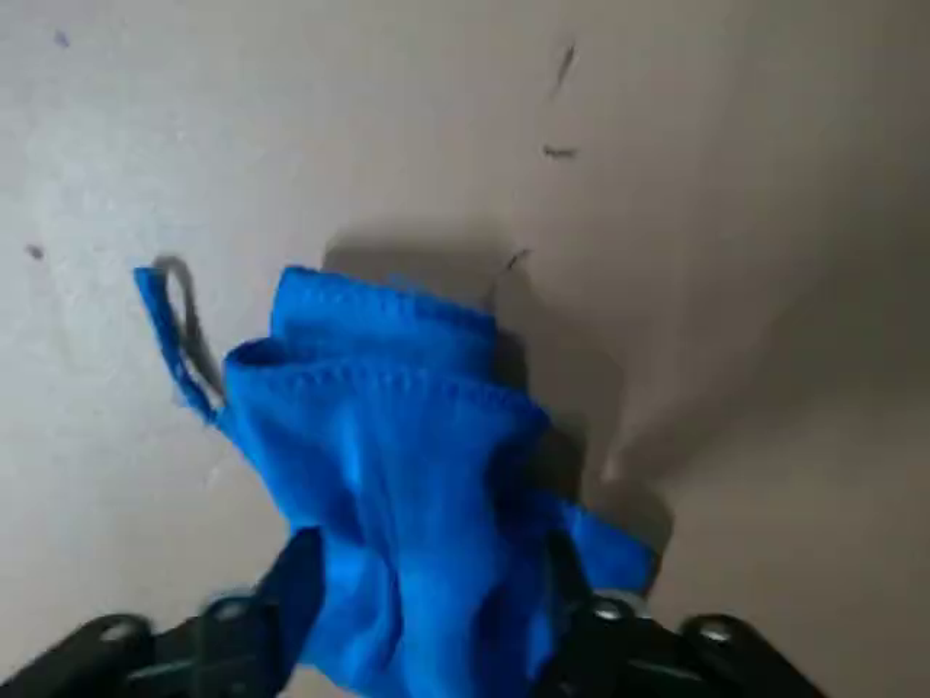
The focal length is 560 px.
gripper line-up move for the blue cloth at (372,422) (cm): left: 1 / up: 4
